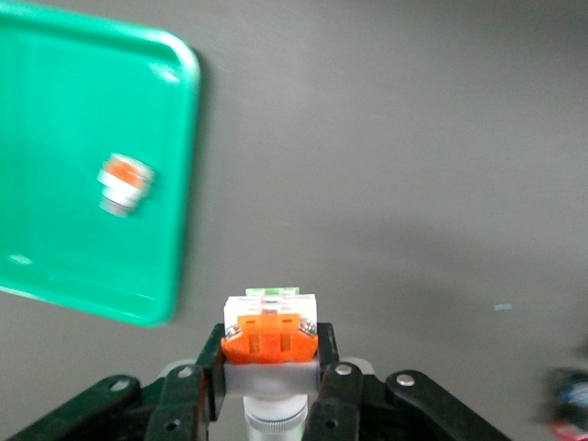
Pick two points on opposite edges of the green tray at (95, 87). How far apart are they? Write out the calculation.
True size ≈ 33.1 cm
Opposite edges: (72, 307), (102, 19)
Size in pixels = √((102 − 72)² + (307 − 19)²) = 290 px
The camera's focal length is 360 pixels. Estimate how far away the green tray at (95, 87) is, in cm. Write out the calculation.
Distance = focal length × true size ÷ size in pixels = 360 × 33.1 ÷ 290 = 41.1 cm
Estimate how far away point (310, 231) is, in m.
0.403
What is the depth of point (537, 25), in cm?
32.7
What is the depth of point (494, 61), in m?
0.338
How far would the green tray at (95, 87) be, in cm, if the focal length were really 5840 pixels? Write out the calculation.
Distance = focal length × true size ÷ size in pixels = 5840 × 33.1 ÷ 290 = 666.6 cm
